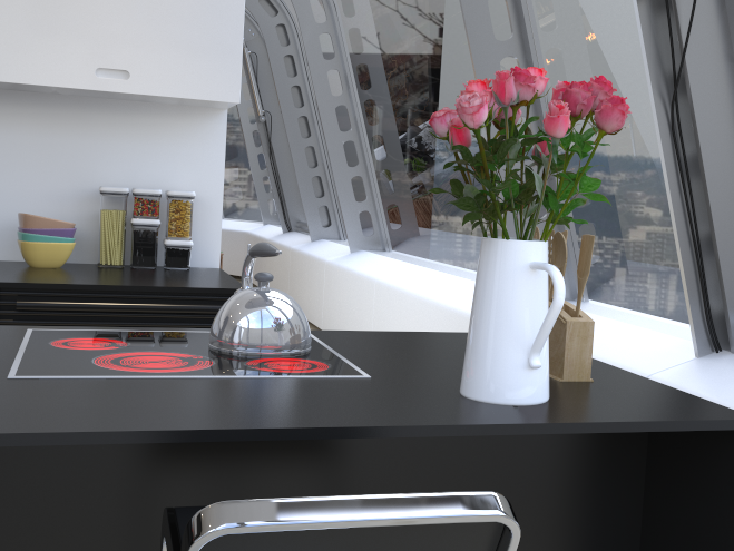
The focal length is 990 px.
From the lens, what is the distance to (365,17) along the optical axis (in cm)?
723

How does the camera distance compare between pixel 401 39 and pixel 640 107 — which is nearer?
pixel 640 107

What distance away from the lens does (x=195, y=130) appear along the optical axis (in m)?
4.12

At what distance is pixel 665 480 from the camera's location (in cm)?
194

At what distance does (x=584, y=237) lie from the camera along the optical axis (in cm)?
200

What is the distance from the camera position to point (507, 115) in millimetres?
1670

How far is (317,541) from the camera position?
117 centimetres

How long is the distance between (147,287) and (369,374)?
62.2 inches

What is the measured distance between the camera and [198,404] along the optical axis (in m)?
1.60

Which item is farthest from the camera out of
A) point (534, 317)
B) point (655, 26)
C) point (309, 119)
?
point (309, 119)

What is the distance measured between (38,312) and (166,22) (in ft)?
3.92

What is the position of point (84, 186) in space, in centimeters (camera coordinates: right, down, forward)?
(-112, -36, 403)

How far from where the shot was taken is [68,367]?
184 cm

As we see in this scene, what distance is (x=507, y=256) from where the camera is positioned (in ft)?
5.57

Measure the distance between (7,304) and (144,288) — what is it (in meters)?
0.42

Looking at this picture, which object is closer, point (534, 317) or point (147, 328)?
point (534, 317)

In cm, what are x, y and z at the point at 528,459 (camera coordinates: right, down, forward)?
(32, 36, 194)

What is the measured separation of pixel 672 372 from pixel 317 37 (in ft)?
17.6

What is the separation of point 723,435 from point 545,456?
1.16 feet

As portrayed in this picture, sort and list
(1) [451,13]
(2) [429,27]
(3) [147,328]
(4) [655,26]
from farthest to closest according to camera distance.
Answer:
(2) [429,27] → (1) [451,13] → (4) [655,26] → (3) [147,328]

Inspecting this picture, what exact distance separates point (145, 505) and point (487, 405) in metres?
0.62

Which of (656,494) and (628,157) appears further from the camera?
(628,157)

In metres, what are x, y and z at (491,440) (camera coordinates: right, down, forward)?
(0.24, 0.32, 1.91)
